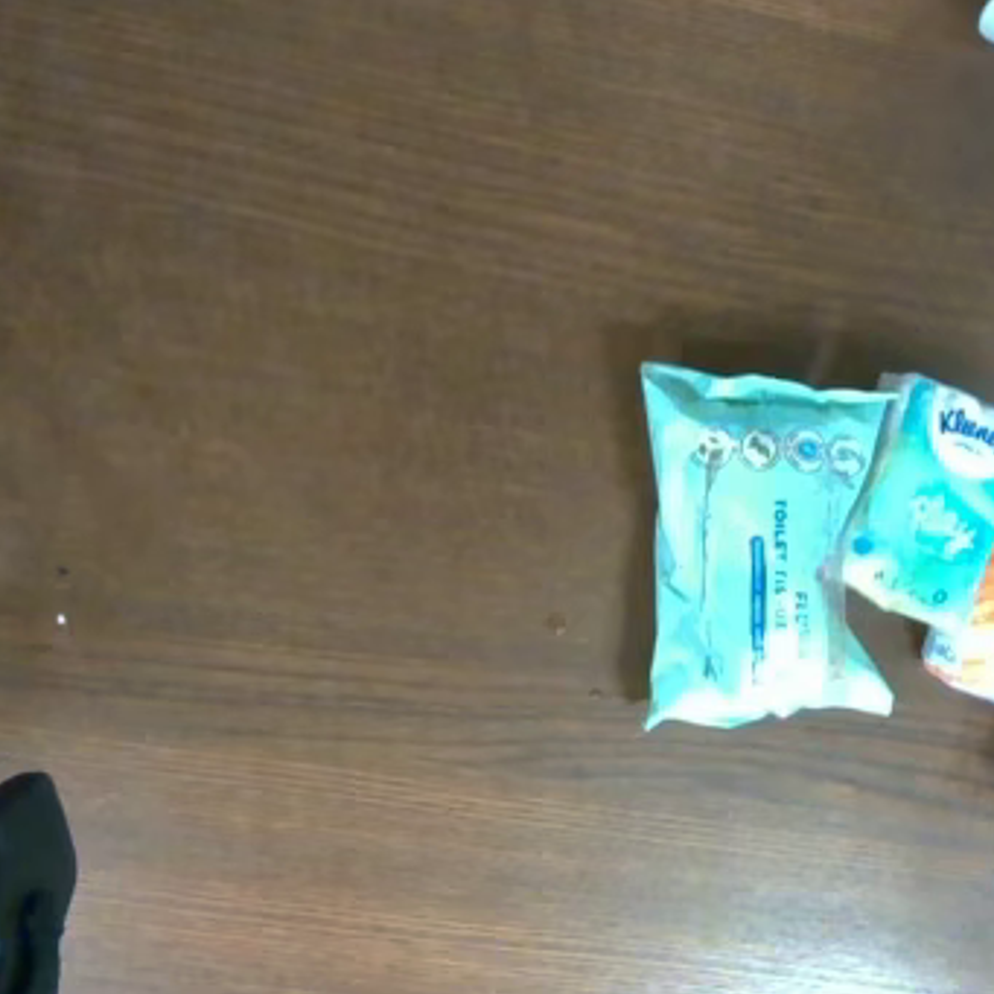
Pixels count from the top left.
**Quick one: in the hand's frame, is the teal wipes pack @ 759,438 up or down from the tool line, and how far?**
down: 4.7 centimetres

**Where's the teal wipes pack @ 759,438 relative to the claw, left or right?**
right

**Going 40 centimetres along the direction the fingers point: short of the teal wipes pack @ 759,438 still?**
no

